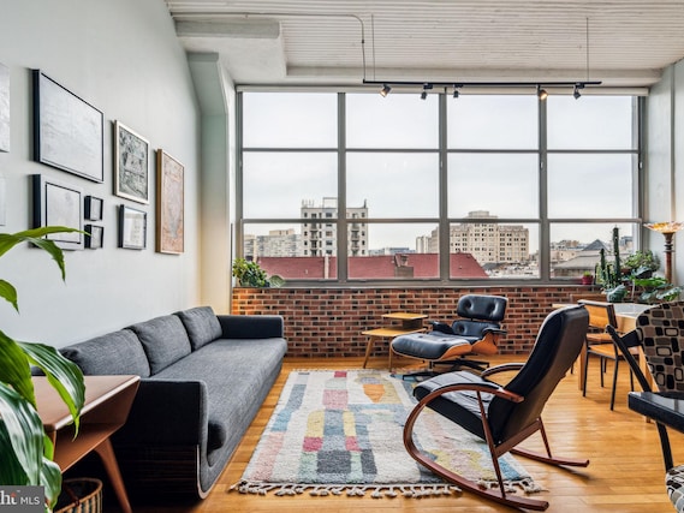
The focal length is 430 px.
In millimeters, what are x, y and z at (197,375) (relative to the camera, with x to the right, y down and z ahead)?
(-918, 758, 2742)

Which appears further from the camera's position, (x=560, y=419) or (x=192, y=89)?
(x=192, y=89)

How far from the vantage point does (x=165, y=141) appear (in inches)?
152

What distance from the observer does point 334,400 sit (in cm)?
343

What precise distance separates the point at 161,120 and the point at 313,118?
215 cm

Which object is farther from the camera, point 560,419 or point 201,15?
point 201,15

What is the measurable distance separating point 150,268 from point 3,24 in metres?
1.94

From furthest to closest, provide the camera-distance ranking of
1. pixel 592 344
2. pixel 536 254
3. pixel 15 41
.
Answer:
pixel 536 254
pixel 592 344
pixel 15 41

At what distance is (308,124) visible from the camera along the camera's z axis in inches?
215

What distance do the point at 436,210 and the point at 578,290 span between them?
201cm

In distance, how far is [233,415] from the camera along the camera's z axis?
2.25 m

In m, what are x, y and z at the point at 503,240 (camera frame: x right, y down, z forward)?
(2.08, -0.20, 5.50)

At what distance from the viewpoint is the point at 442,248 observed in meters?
5.46

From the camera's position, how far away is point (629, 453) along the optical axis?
99.3 inches

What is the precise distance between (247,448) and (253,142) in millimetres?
3890

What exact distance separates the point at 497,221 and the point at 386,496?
13.7 feet

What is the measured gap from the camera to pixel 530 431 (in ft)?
7.45

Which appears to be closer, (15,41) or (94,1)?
(15,41)

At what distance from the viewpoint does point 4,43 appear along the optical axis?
1.97m

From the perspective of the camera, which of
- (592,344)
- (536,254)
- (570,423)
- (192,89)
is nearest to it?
(570,423)

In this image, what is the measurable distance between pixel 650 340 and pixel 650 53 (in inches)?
193

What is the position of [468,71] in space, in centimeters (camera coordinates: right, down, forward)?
(153, -225, 519)

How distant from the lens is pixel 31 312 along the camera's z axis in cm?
212
